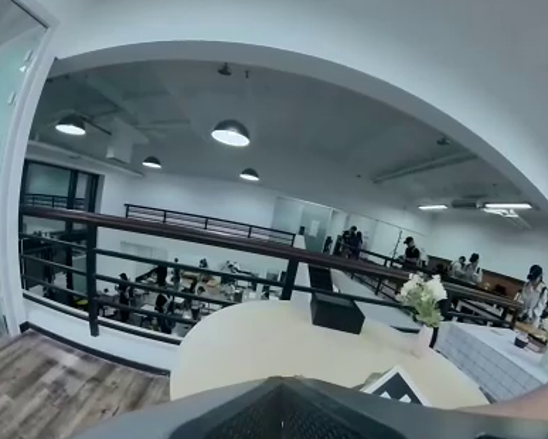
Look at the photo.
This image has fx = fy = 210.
Q1. Identify the one closer to the camera: the spot at (370,128) or the spot at (364,350).
A1. the spot at (364,350)

Q2. How far away does the spot at (130,213) sit from the point where this was shot? No need to be exact.
A2. ~6.2 m

Q3. Tell me if the spot at (91,306) is beyond 2 m from the camera.
A3. no

